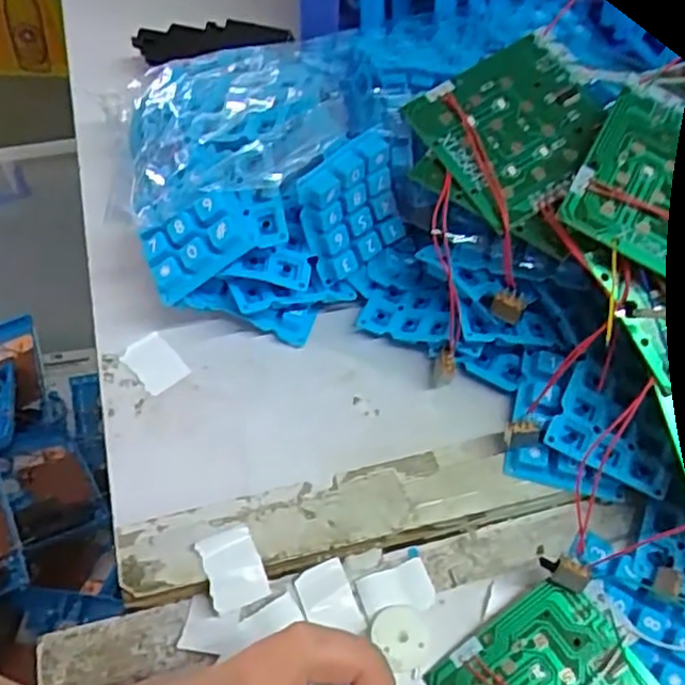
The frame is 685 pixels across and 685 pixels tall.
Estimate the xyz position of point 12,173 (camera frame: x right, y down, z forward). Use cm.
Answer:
(-38.0, -19.4, 84.0)

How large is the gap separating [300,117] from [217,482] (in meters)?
0.158

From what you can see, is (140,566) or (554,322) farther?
(554,322)

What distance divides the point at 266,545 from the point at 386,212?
0.155 metres

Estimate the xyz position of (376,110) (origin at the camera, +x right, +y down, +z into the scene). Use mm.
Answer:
(15, -101, 318)

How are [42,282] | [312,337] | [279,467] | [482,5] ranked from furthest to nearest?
1. [42,282]
2. [482,5]
3. [312,337]
4. [279,467]

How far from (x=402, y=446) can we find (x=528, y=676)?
100 mm

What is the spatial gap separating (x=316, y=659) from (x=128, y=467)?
0.444 ft

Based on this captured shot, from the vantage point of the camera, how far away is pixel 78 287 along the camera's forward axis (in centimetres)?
108.5

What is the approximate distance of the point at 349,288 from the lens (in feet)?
1.120

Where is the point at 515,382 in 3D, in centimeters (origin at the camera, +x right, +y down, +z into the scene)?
(7.8, 1.8, 32.8)

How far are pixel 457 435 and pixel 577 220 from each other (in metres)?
0.106

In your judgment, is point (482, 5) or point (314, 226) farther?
point (482, 5)

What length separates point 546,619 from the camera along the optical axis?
0.905 feet

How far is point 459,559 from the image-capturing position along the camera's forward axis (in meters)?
0.301

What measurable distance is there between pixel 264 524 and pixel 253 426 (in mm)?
46

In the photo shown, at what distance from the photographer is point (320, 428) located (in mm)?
317

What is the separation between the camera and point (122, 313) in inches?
13.81

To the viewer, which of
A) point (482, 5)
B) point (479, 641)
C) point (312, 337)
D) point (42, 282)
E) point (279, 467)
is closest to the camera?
point (479, 641)

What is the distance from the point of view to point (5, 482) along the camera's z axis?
918 mm

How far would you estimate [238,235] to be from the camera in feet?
0.995

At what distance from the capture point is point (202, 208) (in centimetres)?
30.7

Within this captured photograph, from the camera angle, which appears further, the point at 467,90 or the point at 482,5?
the point at 482,5
